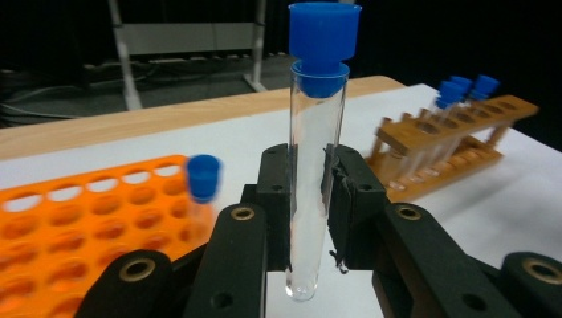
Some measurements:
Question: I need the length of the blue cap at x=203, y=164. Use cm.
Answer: about 2.2 centimeters

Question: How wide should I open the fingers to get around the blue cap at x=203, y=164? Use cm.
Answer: about 1.2 centimeters

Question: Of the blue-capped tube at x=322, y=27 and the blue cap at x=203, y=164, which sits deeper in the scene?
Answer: the blue cap

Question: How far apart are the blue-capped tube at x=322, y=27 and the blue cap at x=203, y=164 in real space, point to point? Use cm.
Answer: about 9.0 centimeters

